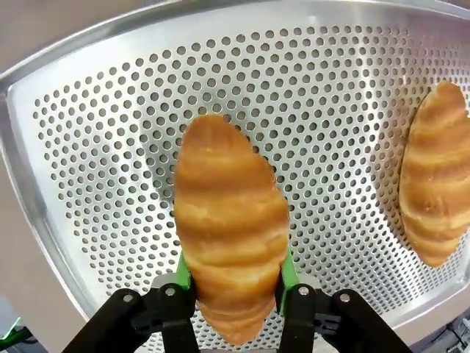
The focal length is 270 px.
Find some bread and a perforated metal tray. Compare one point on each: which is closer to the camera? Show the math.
Bread: pixel (232, 212), depth ≈ 11.0 cm
Perforated metal tray: pixel (324, 81), depth ≈ 14.1 cm
Comparison: 11.0 < 14.1
Closer to the camera: bread
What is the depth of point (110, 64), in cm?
12.6
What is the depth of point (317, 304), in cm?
9.9
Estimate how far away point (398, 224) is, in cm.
18.2
